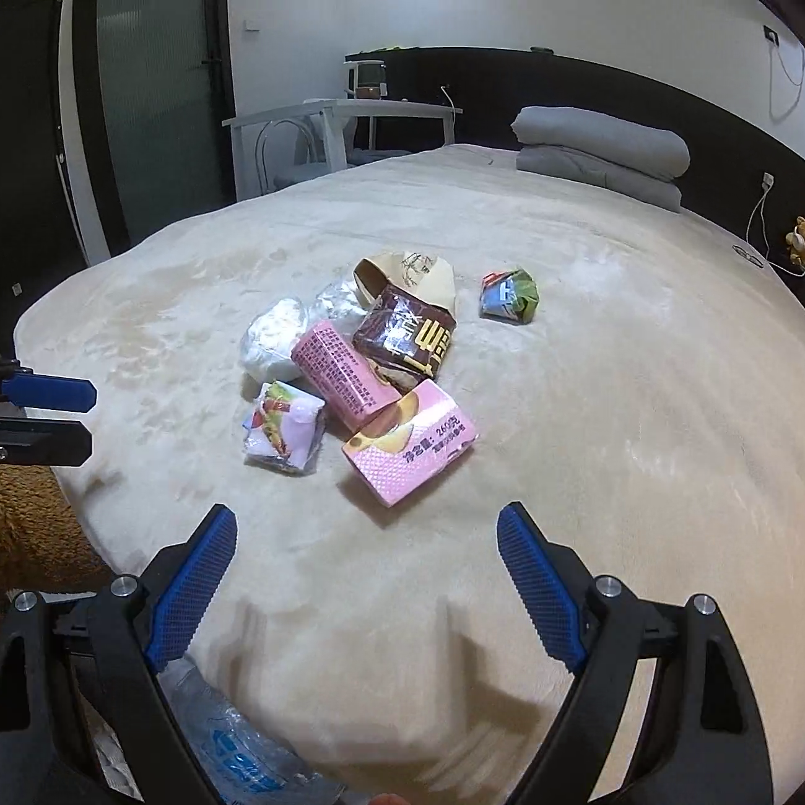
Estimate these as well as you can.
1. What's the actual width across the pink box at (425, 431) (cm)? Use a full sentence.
The real width of the pink box at (425, 431) is roughly 4.2 cm.
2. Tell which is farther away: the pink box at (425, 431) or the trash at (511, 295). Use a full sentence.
Checking the pink box at (425, 431) against the trash at (511, 295), the farther from the camera turns out to be the trash.
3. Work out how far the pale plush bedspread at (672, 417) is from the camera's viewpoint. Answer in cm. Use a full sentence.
Along the camera's viewing axis, the pale plush bedspread is 21.5 cm out.
